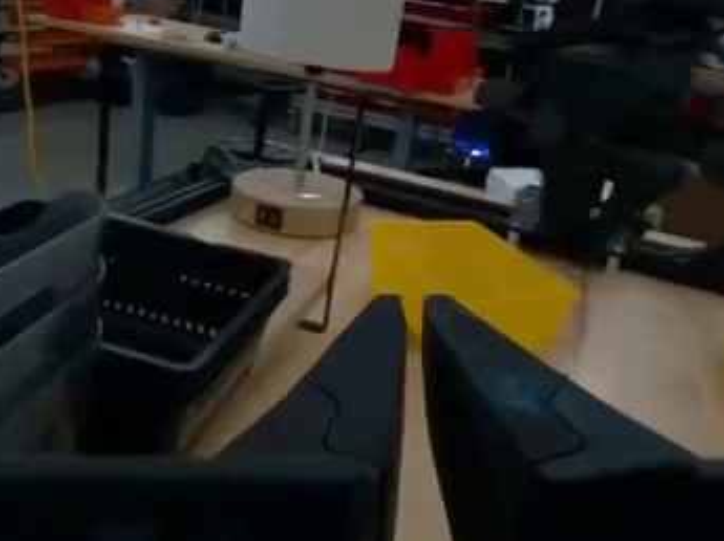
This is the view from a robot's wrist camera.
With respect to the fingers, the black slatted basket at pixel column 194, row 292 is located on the left.
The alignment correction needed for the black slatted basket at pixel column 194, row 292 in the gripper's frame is 9.6 centimetres to the left and 10.2 centimetres down.
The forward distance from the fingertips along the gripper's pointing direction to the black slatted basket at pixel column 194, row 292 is 21.7 centimetres.
